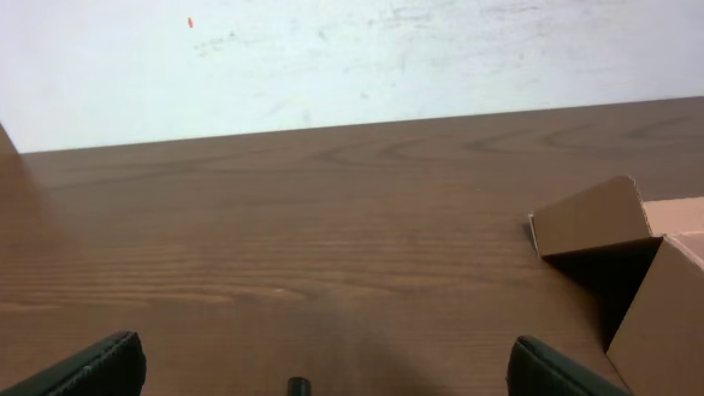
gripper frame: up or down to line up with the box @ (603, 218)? down
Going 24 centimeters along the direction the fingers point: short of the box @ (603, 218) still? No
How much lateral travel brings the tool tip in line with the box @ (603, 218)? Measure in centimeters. 17.6 right
